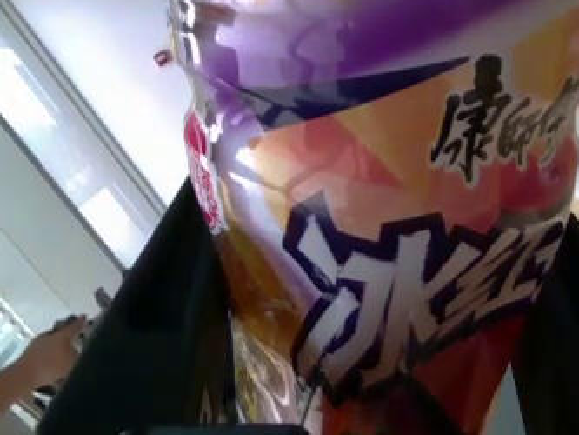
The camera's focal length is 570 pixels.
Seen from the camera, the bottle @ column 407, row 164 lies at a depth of 2.6 in.
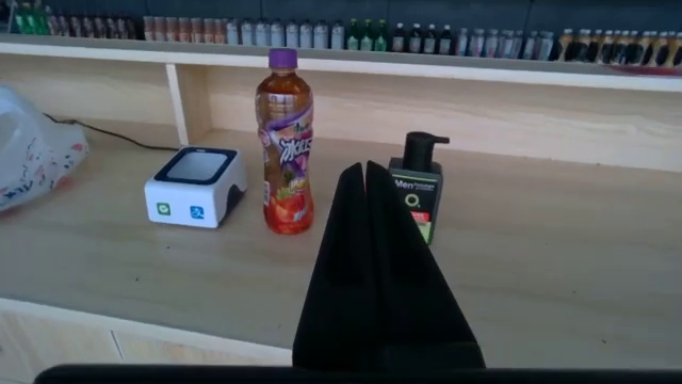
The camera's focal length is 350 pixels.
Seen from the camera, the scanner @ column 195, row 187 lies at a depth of 15.3 in.
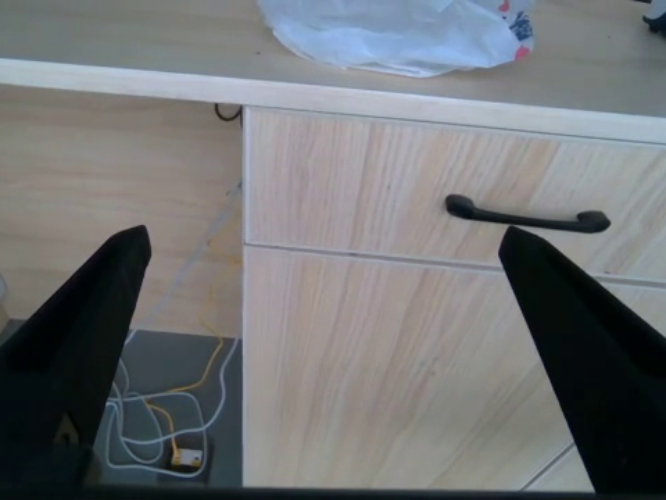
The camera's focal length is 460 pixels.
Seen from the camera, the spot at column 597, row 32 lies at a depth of 17.8 in.
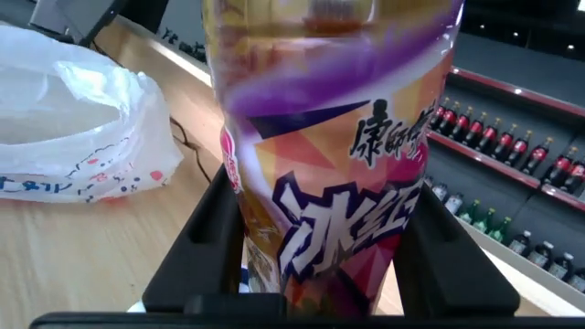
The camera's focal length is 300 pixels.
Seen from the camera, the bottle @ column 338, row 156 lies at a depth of 2.6 in.
